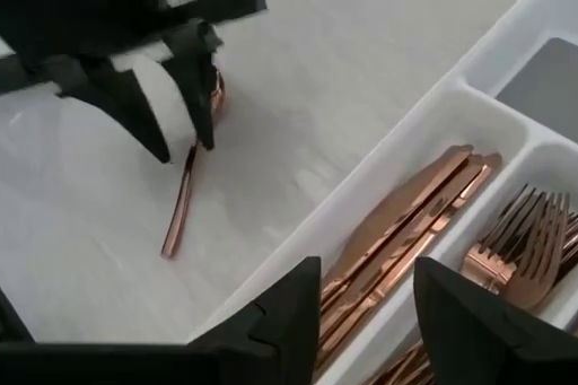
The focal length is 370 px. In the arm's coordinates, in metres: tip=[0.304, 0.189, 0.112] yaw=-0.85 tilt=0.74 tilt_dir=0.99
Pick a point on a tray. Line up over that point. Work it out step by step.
Tray: at (417, 119)
Going straight down, the gripper lands at: (392, 294)
Error right in the picture ~ 0.019 m
Error up in the picture ~ 0.097 m
Picture right, in the arm's axes = (cos(yaw), sin(yaw)) = (cos(-0.85), sin(-0.85)) = (0.660, -0.751)
Picture up, in the arm's axes = (-sin(yaw), cos(yaw)) = (0.751, 0.660)
Move = error right * picture right + error up * picture up = 0.019 * (0.660, -0.751) + 0.097 * (0.751, 0.660) = (0.085, 0.050) m
Goal = tip + move = (0.304, 0.189) + (0.085, 0.050) = (0.389, 0.239) m
Distance to move = sqrt(0.085**2 + 0.050**2) = 0.099 m
Lined up before moving (within 0.02 m)? 0.099 >= 0.02, so no
